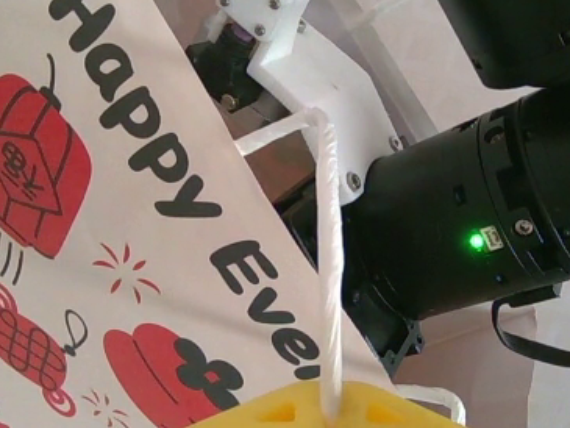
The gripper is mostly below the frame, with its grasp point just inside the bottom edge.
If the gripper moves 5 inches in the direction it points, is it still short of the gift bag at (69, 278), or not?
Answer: no
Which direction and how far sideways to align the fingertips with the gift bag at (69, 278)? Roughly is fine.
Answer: left: 3 inches
